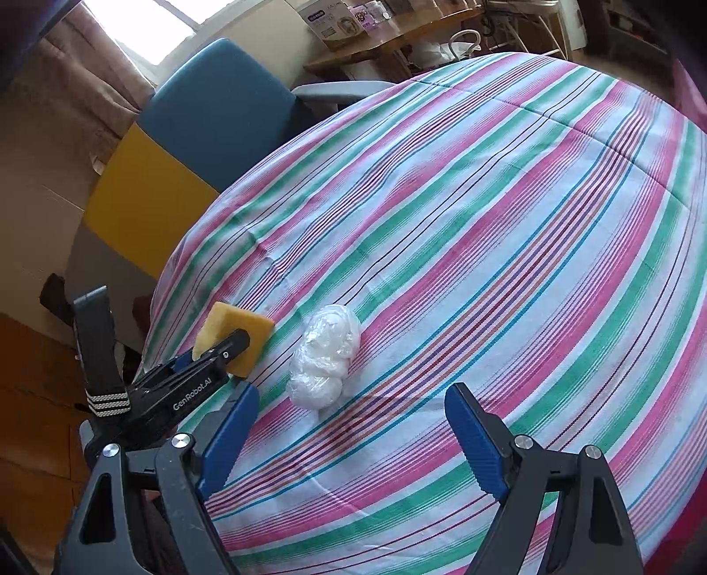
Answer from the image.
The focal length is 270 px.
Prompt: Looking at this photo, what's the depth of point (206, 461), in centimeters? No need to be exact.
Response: Approximately 6 centimeters.

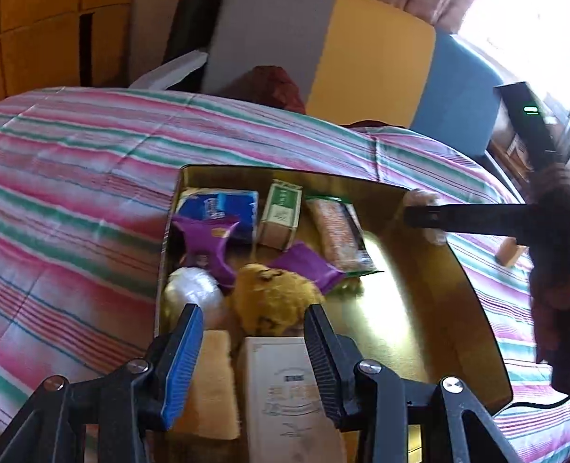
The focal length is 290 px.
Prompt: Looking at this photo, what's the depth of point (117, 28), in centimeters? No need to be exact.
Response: Approximately 86 centimeters.

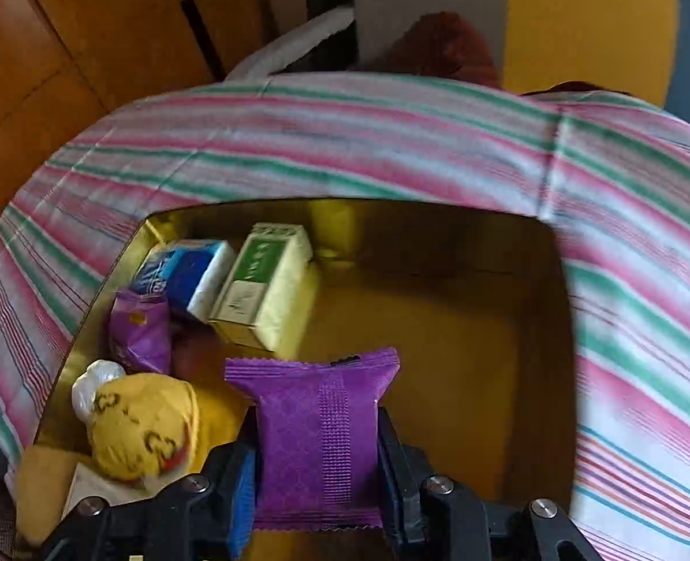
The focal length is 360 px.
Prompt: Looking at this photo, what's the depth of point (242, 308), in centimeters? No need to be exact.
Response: Approximately 18 centimeters.

